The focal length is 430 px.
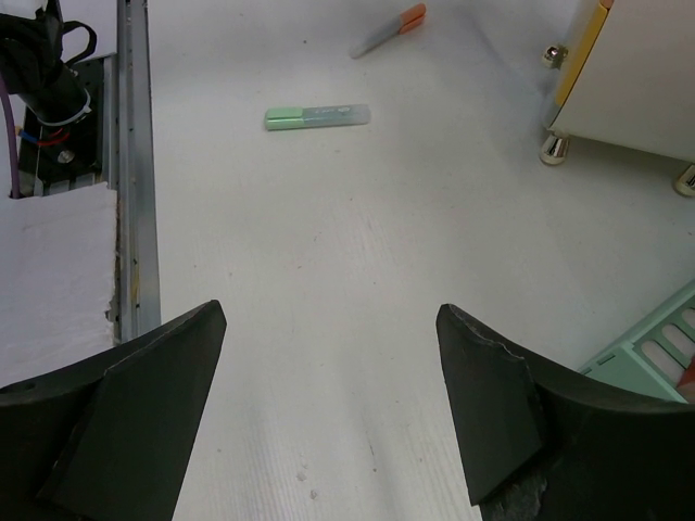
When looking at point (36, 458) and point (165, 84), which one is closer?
point (36, 458)

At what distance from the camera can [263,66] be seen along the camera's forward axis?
541mm

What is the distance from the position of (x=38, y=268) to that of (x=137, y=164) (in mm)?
154

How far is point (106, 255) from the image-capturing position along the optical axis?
422 millimetres

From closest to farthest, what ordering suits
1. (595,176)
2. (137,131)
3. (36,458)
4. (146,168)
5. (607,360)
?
(36,458) < (607,360) < (595,176) < (146,168) < (137,131)

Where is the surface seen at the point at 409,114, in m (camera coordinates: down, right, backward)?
(-0.172, 0.070, -0.479)

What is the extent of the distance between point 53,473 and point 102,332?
0.364 metres

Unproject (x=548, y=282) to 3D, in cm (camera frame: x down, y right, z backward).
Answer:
(1.4, 17.6, -37.1)

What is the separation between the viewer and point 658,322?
0.340 meters

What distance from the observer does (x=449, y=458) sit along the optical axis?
1.026 ft

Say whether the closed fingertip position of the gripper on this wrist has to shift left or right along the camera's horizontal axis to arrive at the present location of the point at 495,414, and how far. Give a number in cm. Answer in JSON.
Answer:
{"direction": "right", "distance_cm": 3.9}

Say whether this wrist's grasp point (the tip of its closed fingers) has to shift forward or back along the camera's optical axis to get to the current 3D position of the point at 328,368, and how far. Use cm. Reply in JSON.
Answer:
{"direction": "forward", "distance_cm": 20.3}

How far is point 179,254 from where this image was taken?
0.418m

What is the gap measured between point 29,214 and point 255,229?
0.259 meters

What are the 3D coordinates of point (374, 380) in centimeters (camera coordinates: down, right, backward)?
(9.2, 2.1, -34.4)

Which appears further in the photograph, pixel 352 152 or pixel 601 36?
pixel 352 152

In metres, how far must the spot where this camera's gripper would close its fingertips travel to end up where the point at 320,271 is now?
0.247

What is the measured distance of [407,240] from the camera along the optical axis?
40.3cm

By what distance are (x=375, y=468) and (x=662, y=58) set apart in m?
0.348

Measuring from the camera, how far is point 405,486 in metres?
0.306

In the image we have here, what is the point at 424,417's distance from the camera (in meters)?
0.328

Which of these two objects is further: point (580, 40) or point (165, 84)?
point (165, 84)

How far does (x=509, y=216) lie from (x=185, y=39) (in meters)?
0.497

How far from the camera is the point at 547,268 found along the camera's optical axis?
37.7 cm

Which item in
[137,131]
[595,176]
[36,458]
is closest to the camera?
[36,458]

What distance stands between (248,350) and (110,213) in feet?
0.741

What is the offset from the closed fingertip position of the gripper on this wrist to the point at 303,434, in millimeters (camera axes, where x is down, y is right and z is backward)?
(114, -28, -180)
